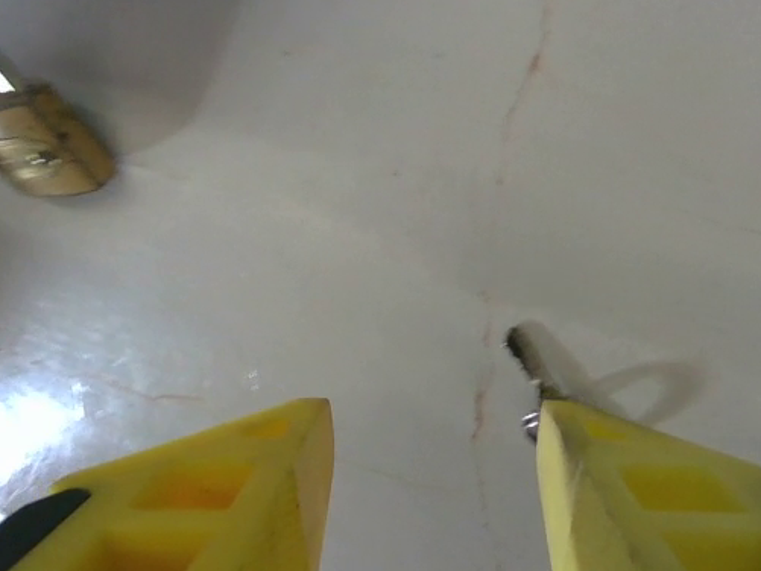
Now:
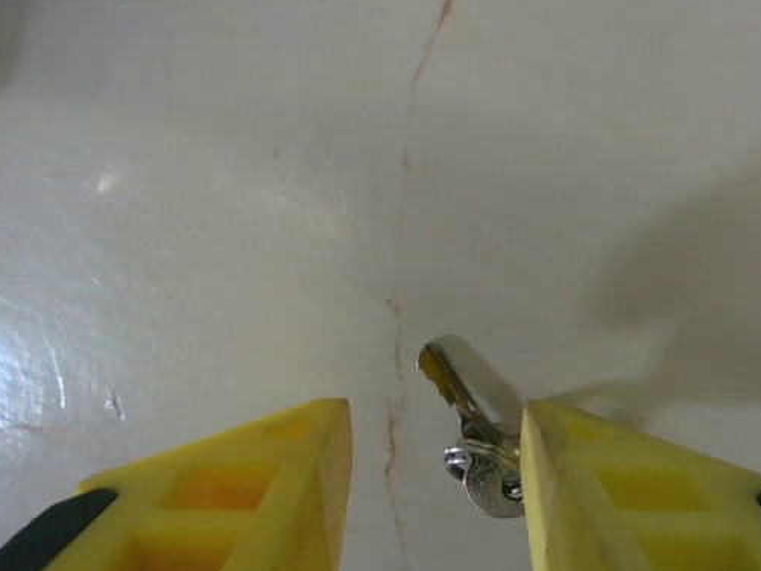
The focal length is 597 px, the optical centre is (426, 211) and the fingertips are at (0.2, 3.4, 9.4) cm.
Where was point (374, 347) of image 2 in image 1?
[468, 330]
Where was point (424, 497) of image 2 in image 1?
[504, 460]
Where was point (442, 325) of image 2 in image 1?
[525, 312]
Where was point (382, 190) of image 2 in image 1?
[478, 202]
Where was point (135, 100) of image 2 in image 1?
[288, 132]
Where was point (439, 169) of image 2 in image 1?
[525, 186]
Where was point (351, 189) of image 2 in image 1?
[454, 201]
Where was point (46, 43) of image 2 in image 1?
[224, 90]
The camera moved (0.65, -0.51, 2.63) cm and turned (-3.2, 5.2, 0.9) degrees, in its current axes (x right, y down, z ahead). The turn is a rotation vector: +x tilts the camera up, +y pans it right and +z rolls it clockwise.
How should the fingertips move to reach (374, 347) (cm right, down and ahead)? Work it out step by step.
In image 1: (468, 330)
Lens distortion: small
Without the rotation = (468, 330) rotated by (3.2, -5.2, -0.9) degrees = (415, 295)
Disparity in y = 295 − 347 = -52 px
Pixels from centre = 295 − 211 = 84 px
Depth = (focal length × move down − pixels from centre × move ahead) / disparity = (597 × (-0.51) − 84 × 2.63) / (-52) = (-304.47 − 220.92) / (-52) = -525.39 / (-52) = 10.1 cm
Right of the camera = (x − centre x) × depth / focal length = (374 − 426) × 10.1 / 597 = -0.9 cm
Down from the camera = (y − centre y) × depth / focal length = (347 − 211) × 10.1 / 597 = 2.3 cm
From the fingertips = (right, down, depth) − fingertips = (-0.9, 2.3, 10.1) − (0.2, 3.4, 9.4) = (-1.1, -1.1, 0.7) cm
Between the fingers? maybe
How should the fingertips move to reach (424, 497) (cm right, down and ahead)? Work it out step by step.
In image 1: (504, 460)
Lens distortion: small
Without the rotation = (504, 460) rotated by (3.2, -5.2, -0.9) degrees = (452, 419)
Disparity in y = 419 − 497 = -78 px
Pixels from centre = 419 − 211 = 208 px
Depth = (focal length × move down − pixels from centre × move ahead) / disparity = (597 × (-0.51) − 208 × 2.63) / (-78) = (-304.47 − 547.04) / (-78) = -851.51 / (-78) = 10.9 cm
Right of the camera = (x − centre x) × depth / focal length = (424 − 426) × 10.9 / 597 = 0.0 cm
Down from the camera = (y − centre y) × depth / focal length = (497 − 211) × 10.9 / 597 = 5.2 cm
From the fingertips = (right, down, depth) − fingertips = (0.0, 5.2, 10.9) − (0.2, 3.4, 9.4) = (-0.2, 1.8, 1.5) cm
Between the fingers? no
